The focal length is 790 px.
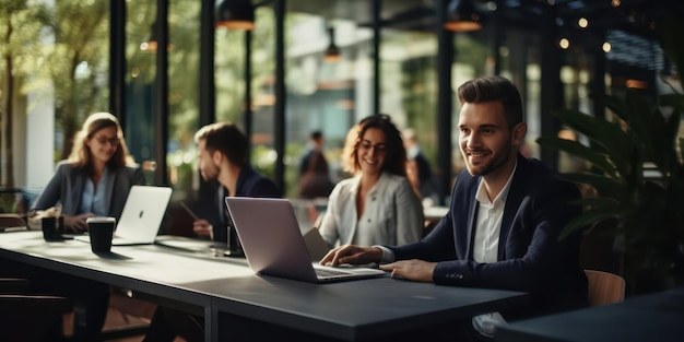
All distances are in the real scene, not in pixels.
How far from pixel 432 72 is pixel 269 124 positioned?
13.1 ft

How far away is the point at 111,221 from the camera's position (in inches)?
138

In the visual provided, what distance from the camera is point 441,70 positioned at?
8734 millimetres

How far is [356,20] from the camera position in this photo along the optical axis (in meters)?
11.0

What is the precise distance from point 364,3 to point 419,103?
6.74 ft

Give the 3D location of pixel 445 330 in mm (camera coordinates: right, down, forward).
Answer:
(291, 449, 2223)

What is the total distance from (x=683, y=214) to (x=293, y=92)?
10.9 meters

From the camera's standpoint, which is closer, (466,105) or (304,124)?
(466,105)

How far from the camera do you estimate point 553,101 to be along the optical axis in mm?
9711

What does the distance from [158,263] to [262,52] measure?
6.15 metres

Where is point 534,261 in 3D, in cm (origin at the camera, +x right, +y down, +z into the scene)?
(57, 27, 232)

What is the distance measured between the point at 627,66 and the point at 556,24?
105 centimetres

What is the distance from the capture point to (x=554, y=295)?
239 cm

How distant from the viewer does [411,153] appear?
34.9ft

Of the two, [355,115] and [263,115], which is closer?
[263,115]

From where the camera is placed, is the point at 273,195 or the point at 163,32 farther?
the point at 163,32

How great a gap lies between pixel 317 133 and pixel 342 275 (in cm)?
920

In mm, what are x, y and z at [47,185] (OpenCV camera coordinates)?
(-1922, 93, 5152)

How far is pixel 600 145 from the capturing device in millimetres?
1387

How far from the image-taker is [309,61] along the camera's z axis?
1182 centimetres

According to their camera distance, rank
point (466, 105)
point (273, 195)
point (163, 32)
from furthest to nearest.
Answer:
point (163, 32) > point (273, 195) > point (466, 105)

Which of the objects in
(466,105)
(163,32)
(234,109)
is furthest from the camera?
(234,109)

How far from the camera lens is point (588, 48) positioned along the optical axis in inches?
382
